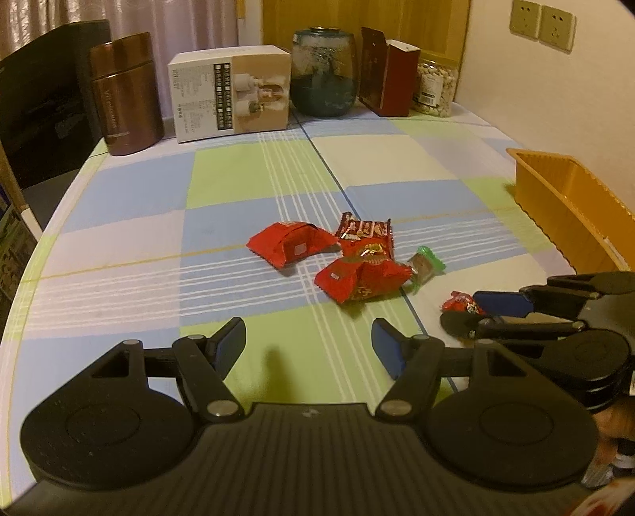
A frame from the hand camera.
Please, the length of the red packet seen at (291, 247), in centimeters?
Somewhere around 6.7 centimeters.
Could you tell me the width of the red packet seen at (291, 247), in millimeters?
Around 34 millimeters across.
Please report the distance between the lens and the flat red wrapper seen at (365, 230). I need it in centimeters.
The camera is 27.1 centimeters from the flat red wrapper seen at (365, 230).
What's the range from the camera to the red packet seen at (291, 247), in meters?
0.244 meters or so.
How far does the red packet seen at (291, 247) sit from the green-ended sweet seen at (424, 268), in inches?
Looks like 4.4 inches.
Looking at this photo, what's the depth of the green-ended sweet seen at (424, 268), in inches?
Approximately 9.3 inches.
